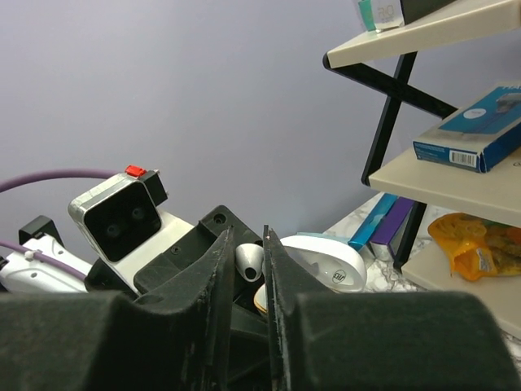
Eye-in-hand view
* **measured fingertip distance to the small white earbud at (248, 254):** 3.8 centimetres.
